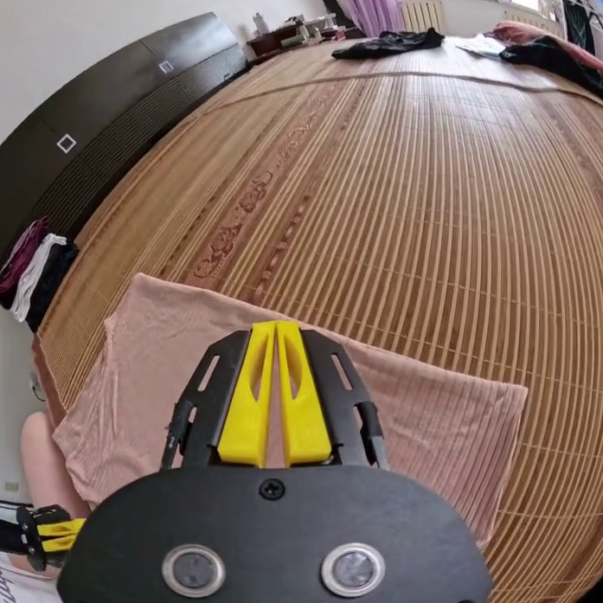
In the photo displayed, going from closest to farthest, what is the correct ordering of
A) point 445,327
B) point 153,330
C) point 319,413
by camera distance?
point 319,413 → point 445,327 → point 153,330

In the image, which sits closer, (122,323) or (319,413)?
(319,413)

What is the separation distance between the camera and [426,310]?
214 millimetres

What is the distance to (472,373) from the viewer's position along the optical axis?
0.570 feet

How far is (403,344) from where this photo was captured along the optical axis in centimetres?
20.7

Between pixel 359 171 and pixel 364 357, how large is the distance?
26.8cm

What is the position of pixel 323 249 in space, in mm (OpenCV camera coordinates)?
(26, -61, 284)

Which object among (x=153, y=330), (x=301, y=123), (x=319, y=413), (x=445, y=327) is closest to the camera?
(x=319, y=413)

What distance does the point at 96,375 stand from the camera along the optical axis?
315 mm

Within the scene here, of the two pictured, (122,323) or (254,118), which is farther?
(254,118)

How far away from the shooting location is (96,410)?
279 millimetres

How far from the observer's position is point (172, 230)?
1.405 feet

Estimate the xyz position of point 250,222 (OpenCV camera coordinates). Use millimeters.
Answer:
(-76, -119, 350)

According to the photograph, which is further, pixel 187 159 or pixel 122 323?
pixel 187 159

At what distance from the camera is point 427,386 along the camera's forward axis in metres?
0.183

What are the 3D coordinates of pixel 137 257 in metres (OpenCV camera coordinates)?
(-0.344, -0.092, 0.432)

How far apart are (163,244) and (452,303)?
472 mm

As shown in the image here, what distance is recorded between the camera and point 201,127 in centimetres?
72.8

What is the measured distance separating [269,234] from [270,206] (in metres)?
0.059

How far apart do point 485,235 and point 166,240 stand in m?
0.510

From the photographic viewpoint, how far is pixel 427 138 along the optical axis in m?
0.316

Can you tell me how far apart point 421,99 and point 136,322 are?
2.325 ft

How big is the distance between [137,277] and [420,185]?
479mm
